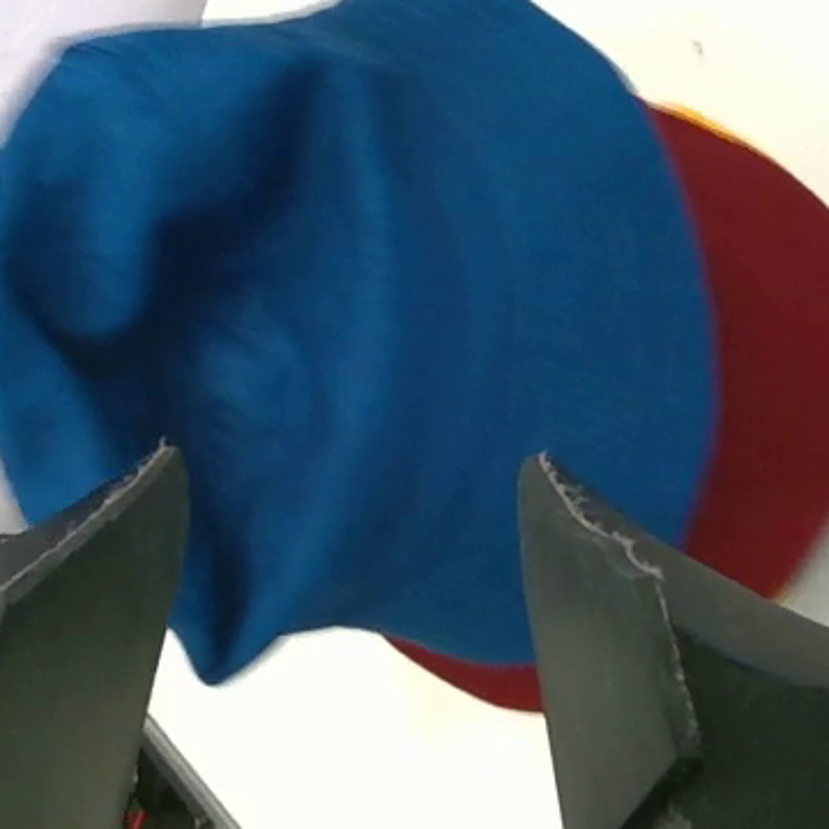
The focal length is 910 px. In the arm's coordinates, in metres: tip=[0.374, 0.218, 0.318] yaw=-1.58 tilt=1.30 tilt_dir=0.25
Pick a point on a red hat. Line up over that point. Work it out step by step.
Red hat: pixel (795, 302)
Where the gripper would land: (774, 562)
Gap right in the picture ≈ 0.023 m
Gap up in the picture ≈ 0.074 m
Picture right, in the arm's axes = (cos(yaw), sin(yaw)) = (cos(-1.58), sin(-1.58)) = (-0.009, -1.000)
Picture up, in the arm's axes = (-sin(yaw), cos(yaw)) = (1.000, -0.009)
Move = gap right * picture right + gap up * picture up = 0.023 * (-0.009, -1.000) + 0.074 * (1.000, -0.009) = (0.074, -0.024) m
Target = tip + move = (0.374, 0.218) + (0.074, -0.024) = (0.448, 0.194) m
Length of the move = sqrt(0.074^2 + (-0.024)^2) = 0.078 m
Lined up before moving (within 0.02 m)? 0.078 >= 0.02, so no
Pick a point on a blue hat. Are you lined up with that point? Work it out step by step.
Blue hat: pixel (360, 249)
Where the gripper would land: (774, 562)
Gap right in the picture ≈ -0.032 m
Gap up in the picture ≈ 0.063 m
Picture right, in the arm's axes = (cos(yaw), sin(yaw)) = (cos(-1.58), sin(-1.58)) = (-0.009, -1.000)
Picture up, in the arm's axes = (-sin(yaw), cos(yaw)) = (1.000, -0.009)
Move = gap right * picture right + gap up * picture up = -0.032 * (-0.009, -1.000) + 0.063 * (1.000, -0.009) = (0.063, 0.031) m
Target = tip + move = (0.374, 0.218) + (0.063, 0.031) = (0.437, 0.249) m
Length of the move = sqrt(0.063^2 + 0.031^2) = 0.070 m
Lined up (within 0.02 m)? 0.070 >= 0.02, so no
